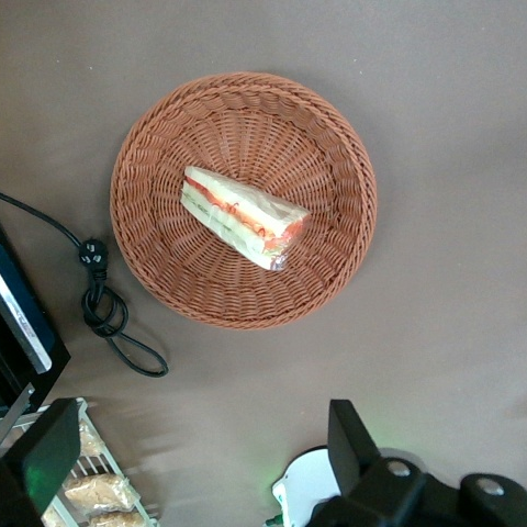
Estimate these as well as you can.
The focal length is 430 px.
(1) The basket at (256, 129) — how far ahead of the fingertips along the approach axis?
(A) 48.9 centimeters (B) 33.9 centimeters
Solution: (B)
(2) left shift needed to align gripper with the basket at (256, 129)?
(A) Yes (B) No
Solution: (B)
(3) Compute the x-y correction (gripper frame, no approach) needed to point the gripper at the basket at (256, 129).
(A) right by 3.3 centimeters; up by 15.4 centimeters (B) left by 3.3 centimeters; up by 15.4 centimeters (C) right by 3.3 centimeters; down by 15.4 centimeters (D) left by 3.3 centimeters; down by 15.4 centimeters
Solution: (A)
